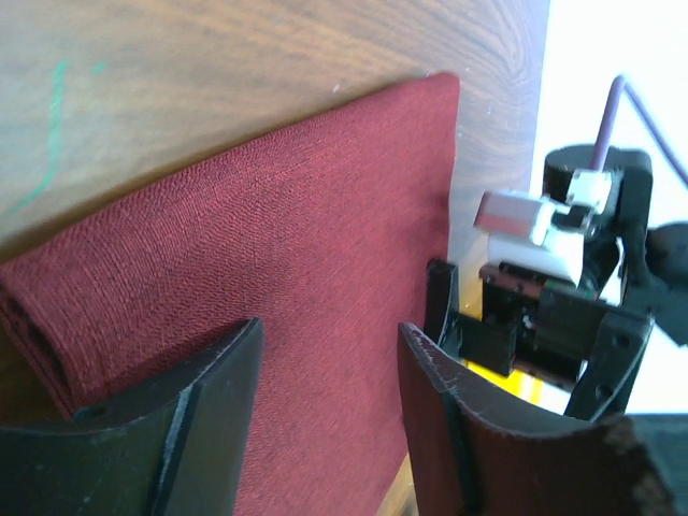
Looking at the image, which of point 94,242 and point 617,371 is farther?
point 617,371

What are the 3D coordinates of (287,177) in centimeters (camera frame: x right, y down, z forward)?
(-2.3, -3.0, 15.2)

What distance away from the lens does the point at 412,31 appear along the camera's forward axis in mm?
237

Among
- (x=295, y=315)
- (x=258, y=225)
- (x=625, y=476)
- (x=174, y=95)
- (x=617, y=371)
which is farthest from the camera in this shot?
(x=617, y=371)

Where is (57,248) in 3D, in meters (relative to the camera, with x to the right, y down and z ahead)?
(-0.063, -0.003, 0.089)

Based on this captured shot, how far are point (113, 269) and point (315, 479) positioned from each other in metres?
0.155

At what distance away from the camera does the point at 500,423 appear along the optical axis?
6.5 centimetres

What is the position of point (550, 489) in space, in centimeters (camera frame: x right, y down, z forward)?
(2.2, 2.5, 4.5)

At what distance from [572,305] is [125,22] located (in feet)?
0.840

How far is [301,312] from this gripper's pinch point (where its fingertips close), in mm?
28

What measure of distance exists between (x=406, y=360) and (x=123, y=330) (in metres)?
0.076

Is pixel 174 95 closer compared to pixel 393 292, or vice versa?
pixel 174 95

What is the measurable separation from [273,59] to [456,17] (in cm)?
21.0

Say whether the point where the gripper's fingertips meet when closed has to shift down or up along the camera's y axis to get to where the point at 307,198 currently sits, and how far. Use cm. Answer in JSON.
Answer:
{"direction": "up", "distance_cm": 4.9}

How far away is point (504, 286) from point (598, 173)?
0.091 metres

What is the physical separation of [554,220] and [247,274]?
0.174 meters

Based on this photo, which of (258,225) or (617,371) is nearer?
(258,225)

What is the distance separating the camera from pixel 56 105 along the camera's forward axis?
0.297ft

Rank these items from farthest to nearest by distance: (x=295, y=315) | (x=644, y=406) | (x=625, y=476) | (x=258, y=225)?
(x=644, y=406) > (x=295, y=315) > (x=258, y=225) > (x=625, y=476)

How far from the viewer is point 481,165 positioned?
0.406 m

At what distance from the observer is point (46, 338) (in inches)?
3.48

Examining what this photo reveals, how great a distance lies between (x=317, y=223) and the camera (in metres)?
0.172

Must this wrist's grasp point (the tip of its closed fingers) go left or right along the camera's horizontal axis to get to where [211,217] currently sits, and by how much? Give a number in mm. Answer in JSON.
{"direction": "left", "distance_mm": 33}

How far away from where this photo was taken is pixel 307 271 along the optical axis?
6.78 inches

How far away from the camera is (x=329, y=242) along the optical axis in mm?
183

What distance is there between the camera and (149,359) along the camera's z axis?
11.1 centimetres

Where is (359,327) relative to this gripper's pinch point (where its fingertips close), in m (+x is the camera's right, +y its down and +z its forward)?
(0.013, 0.010, 0.071)
